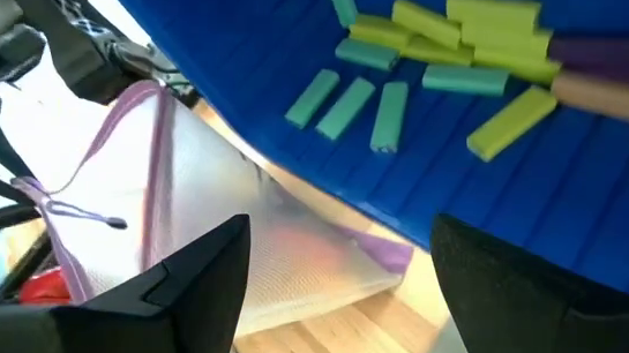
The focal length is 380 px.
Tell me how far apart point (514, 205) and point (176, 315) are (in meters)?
0.302

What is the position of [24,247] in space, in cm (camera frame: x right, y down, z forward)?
(-45.7, 11.2, 57.9)

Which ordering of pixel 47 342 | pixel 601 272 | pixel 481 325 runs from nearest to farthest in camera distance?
pixel 47 342, pixel 481 325, pixel 601 272

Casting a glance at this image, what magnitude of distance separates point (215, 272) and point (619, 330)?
0.065 metres

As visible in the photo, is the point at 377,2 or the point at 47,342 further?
the point at 377,2

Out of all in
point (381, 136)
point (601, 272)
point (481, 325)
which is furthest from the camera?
point (381, 136)

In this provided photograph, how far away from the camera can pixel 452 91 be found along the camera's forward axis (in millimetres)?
361

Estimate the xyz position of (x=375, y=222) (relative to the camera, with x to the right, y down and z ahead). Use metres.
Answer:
(0.058, 0.043, 0.356)

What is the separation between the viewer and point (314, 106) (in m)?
0.414

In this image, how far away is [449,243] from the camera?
0.310ft

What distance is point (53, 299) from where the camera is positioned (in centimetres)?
46.2

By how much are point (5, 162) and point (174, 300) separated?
29.1 cm

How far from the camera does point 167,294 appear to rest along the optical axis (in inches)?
2.40

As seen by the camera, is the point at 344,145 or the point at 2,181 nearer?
the point at 2,181

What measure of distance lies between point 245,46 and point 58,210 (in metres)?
0.217

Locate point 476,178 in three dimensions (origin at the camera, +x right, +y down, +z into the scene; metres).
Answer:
(0.138, 0.001, 0.320)

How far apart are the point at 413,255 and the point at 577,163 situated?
0.491 feet

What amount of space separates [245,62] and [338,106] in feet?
0.351

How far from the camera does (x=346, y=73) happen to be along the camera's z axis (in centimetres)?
42.4

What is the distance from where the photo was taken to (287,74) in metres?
0.416

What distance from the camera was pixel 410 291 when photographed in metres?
0.322

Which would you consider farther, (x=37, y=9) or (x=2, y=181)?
(x=37, y=9)

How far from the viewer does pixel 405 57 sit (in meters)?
0.402
